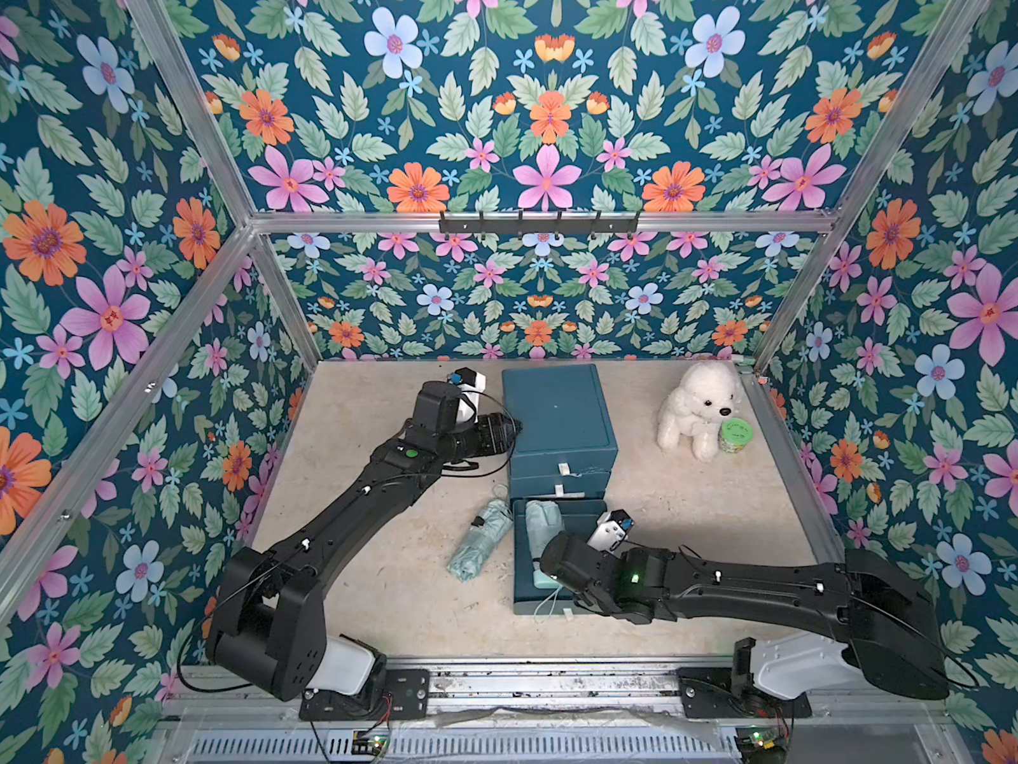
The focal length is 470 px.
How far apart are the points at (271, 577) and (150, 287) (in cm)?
54.8
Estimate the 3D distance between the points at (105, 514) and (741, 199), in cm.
119.9
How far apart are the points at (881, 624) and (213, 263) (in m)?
1.08
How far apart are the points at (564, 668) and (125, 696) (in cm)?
65.9
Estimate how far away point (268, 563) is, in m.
0.45
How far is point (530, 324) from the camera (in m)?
1.17
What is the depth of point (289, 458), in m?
1.05
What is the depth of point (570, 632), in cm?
81.4
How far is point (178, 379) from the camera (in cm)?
78.4
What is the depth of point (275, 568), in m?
0.44
